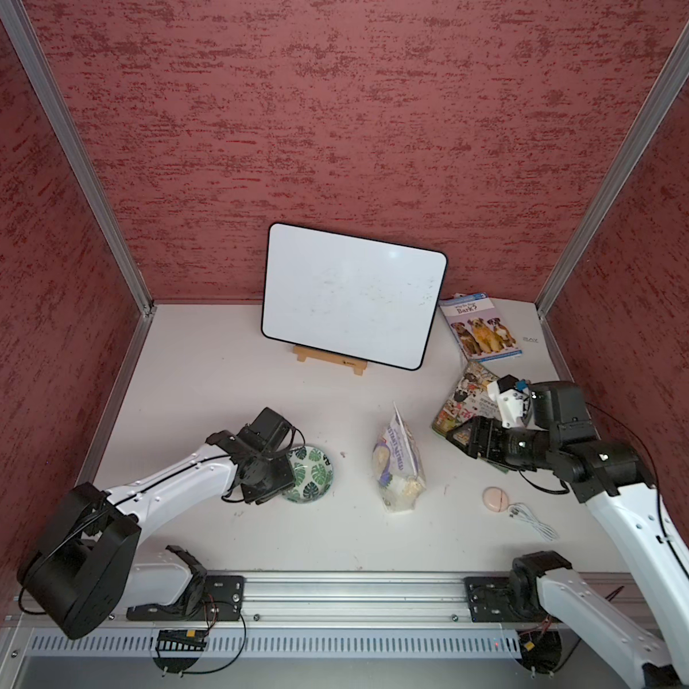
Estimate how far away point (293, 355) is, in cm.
108.9
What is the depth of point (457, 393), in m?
1.017
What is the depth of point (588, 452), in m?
0.505
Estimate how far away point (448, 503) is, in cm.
87.7
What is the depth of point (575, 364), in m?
1.127
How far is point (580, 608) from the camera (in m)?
0.567
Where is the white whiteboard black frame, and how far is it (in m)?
(370, 303), 0.975 m
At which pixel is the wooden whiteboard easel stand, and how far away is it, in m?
(359, 367), 1.051 m
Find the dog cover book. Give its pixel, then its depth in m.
(483, 335), 1.131 m
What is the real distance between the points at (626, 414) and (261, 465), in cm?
82.1
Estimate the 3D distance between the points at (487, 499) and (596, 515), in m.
0.388
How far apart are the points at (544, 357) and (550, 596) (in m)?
0.653
